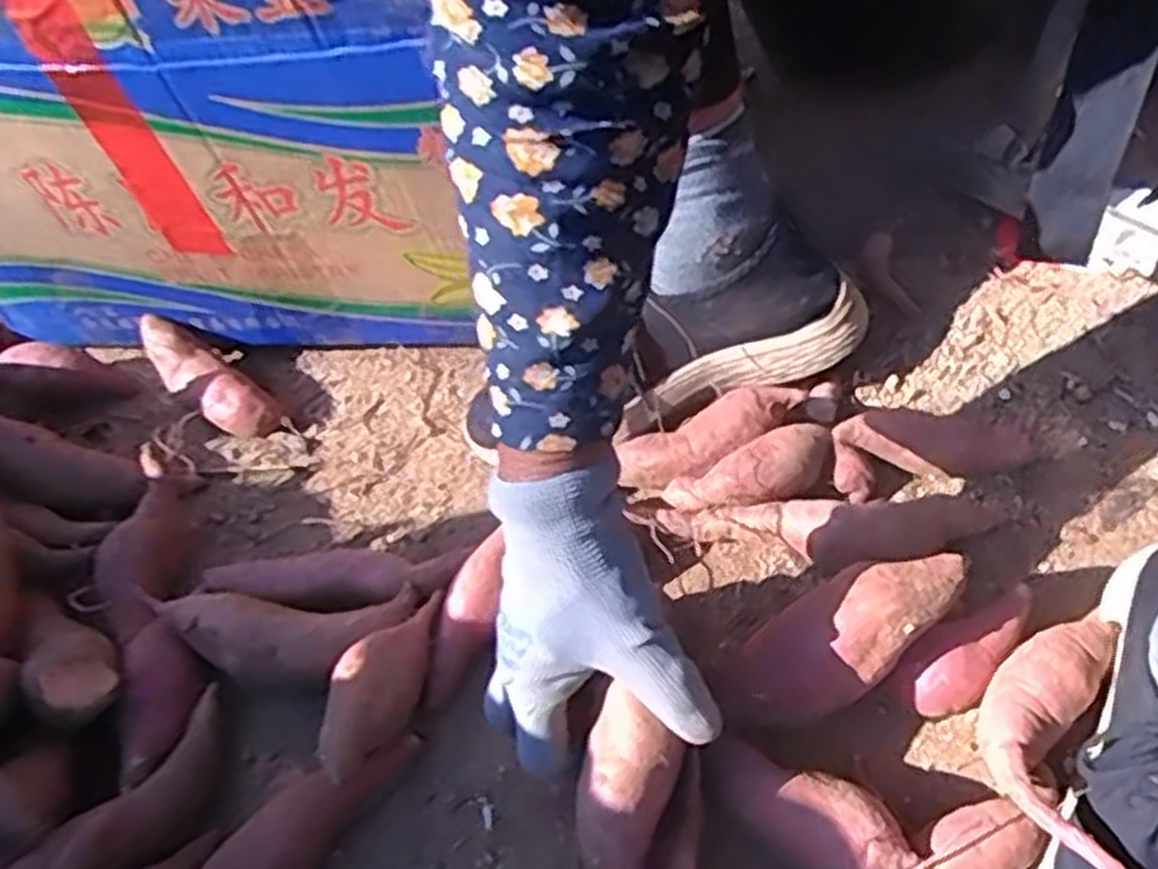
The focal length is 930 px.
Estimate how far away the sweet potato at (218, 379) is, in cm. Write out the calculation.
Edge pixels: (138, 322), (277, 429)
True size ≈ 11.7 cm
Size in the image = √((277 − 138)² + (429 − 322)²) = 175 px
Distance = focal length × true size / size in the image = 930 × 11.7 / 175 = 62.2 cm
